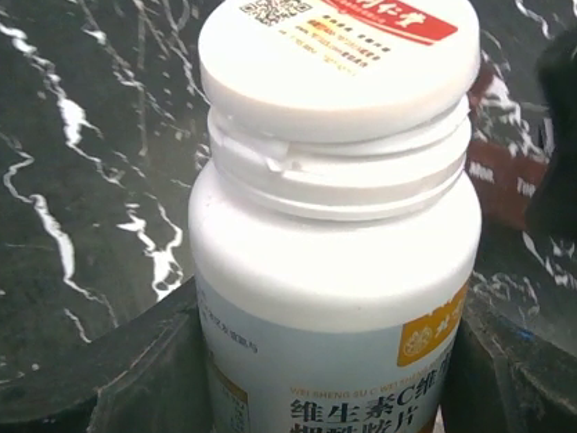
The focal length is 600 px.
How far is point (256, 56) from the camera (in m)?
0.077
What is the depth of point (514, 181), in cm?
33.1
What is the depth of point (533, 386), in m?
0.078
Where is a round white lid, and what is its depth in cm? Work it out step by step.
Position in the image: (341, 51)
Edge pixels: (199, 64), (479, 41)
Size in the image = sqrt((479 - 199)^2 + (64 - 41)^2) = 281 px
True size: about 3.6 cm
Distance = focal length * true size / size in the image = 600 * 3.6 / 281 = 7.7 cm
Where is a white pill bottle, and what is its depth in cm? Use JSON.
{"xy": [336, 215], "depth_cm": 7.9}
